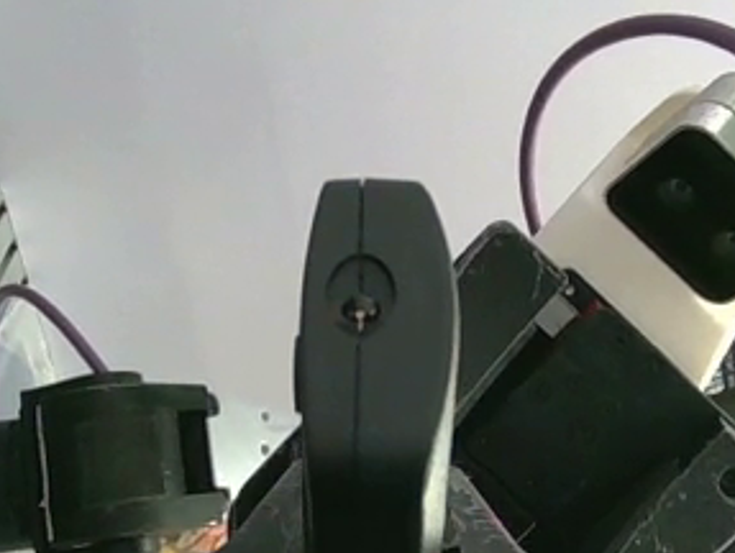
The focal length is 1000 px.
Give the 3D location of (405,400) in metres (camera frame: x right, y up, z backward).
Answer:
(0.003, -0.011, -0.084)

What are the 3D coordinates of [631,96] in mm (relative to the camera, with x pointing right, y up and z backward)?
(196, 133, -749)

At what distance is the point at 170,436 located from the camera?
44.7 centimetres

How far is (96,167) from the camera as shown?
2.411 feet

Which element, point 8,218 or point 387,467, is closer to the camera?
point 387,467

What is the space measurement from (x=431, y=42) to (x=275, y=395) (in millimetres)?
319

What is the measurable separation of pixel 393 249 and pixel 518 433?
0.531 ft

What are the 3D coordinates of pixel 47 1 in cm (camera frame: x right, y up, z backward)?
(-21.1, 18.1, -67.7)

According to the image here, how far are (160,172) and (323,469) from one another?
68.2cm

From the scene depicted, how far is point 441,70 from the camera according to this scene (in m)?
0.730

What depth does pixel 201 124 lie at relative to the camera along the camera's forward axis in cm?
73.0

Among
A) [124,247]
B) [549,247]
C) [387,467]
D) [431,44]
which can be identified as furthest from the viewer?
[124,247]

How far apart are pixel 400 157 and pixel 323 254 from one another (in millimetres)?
674

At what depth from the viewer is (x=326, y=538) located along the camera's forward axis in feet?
0.284

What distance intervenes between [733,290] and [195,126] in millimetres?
542

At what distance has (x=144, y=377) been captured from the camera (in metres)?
0.824

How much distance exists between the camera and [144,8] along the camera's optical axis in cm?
68.7

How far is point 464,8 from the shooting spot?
711 mm

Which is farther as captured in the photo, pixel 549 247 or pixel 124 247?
pixel 124 247

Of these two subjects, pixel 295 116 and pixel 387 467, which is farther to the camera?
pixel 295 116

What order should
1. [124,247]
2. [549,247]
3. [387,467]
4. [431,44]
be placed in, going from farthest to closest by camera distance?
[124,247] → [431,44] → [549,247] → [387,467]

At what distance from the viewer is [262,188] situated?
757mm

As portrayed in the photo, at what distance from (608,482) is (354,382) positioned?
0.173 m
